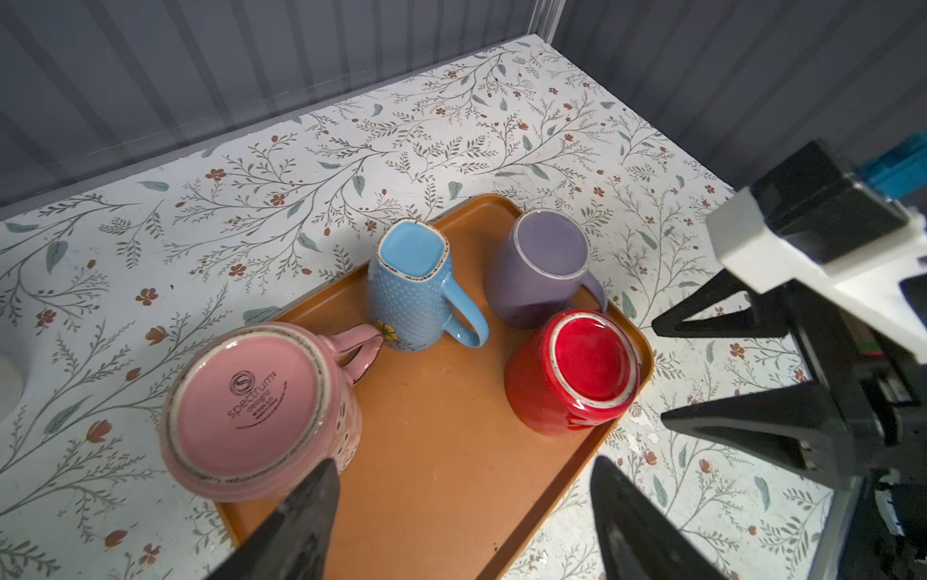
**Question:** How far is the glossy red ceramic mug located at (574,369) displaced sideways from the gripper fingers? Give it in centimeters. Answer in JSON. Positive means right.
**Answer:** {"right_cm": 8.5}

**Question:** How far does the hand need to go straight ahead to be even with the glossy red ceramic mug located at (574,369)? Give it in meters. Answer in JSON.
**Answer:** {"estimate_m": 0.129}

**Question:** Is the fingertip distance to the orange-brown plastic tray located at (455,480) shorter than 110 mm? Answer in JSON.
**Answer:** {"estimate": false}

